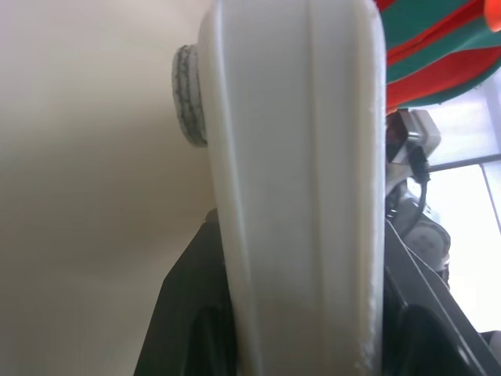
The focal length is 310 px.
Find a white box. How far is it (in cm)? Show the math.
Position in the image: (301, 196)
Endpoints: (214, 187), (383, 187)
Apparent span = 383 − 214 = 169 px
True span ≈ 3.1 cm
Distance = focal length × true span / apparent span = 310 × 3.1 / 169 = 5.7 cm
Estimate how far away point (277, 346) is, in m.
0.059
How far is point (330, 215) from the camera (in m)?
0.056
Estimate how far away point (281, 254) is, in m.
0.057
